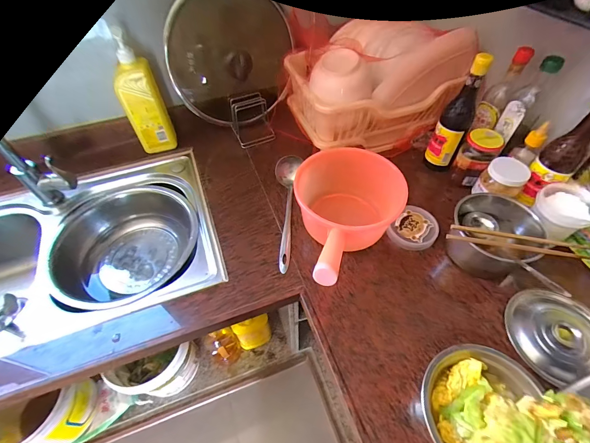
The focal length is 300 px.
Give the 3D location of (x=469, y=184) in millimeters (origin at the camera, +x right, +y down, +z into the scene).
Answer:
(405, -85, 705)

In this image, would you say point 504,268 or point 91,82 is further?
point 91,82

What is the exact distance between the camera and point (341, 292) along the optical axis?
558mm

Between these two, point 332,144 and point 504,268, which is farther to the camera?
point 332,144

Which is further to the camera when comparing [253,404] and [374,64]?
[253,404]

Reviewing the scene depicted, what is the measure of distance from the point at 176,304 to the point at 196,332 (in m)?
0.071

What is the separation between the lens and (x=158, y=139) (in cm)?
76.6

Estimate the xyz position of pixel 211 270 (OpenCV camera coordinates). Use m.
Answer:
(-0.169, 0.099, 0.615)

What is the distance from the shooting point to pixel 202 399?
1135mm

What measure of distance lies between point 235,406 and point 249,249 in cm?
99.9

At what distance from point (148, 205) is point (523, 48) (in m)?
0.890

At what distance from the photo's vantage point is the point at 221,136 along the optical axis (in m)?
0.901

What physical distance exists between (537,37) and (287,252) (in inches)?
25.50

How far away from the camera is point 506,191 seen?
627mm

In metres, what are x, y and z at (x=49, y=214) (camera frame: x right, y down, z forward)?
(-0.564, -0.017, 0.700)

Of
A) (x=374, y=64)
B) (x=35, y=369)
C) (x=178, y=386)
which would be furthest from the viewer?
(x=178, y=386)

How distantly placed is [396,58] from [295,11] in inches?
10.60

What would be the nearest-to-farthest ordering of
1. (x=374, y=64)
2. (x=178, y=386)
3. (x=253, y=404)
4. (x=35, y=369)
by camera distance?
1. (x=35, y=369)
2. (x=374, y=64)
3. (x=178, y=386)
4. (x=253, y=404)

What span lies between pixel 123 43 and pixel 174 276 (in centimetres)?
47.9

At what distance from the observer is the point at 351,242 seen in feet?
1.783

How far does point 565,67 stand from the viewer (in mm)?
564

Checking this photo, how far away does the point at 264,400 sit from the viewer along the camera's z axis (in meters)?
1.263

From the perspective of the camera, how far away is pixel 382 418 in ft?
1.458
